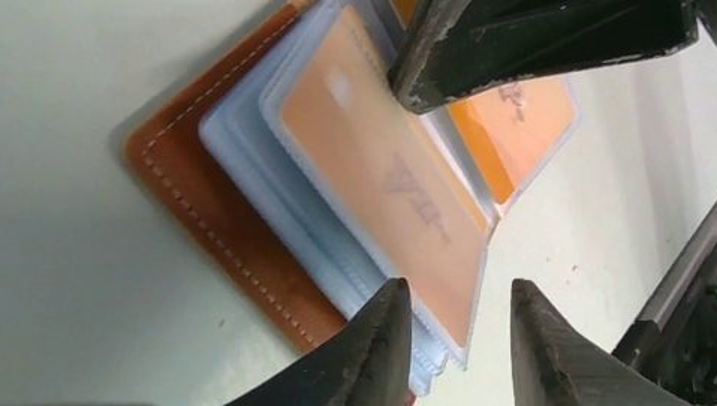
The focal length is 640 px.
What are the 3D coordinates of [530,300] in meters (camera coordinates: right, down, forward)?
(0.034, 0.019, 0.123)

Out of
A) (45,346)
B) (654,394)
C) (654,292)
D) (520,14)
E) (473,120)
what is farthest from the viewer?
(654,292)

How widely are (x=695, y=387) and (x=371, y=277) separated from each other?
0.953 feet

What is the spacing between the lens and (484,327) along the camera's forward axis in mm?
222

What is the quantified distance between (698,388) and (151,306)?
0.341 m

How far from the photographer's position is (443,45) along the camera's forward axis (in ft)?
0.537

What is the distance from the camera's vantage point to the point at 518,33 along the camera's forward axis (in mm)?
164

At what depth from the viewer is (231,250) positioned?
14.8 cm

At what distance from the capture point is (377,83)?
0.178 m

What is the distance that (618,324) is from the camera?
307 mm

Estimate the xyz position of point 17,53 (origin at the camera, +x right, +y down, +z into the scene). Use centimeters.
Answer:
(-5.8, -2.6, 12.4)

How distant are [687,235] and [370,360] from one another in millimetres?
370

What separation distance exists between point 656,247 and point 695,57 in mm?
165

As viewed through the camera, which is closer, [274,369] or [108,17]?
[108,17]

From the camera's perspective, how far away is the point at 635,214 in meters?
0.330

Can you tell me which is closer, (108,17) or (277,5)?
(108,17)

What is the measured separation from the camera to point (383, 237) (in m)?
0.162

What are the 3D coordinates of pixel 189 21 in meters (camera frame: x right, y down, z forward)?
(-0.036, -0.039, 0.147)

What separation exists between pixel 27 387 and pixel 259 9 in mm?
94

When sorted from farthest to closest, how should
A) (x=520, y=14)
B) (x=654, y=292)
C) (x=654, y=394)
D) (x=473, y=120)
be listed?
(x=654, y=292), (x=473, y=120), (x=520, y=14), (x=654, y=394)

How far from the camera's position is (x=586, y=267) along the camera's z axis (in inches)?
11.17

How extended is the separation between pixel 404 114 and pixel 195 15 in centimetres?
6.3

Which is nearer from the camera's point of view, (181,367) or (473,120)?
(181,367)
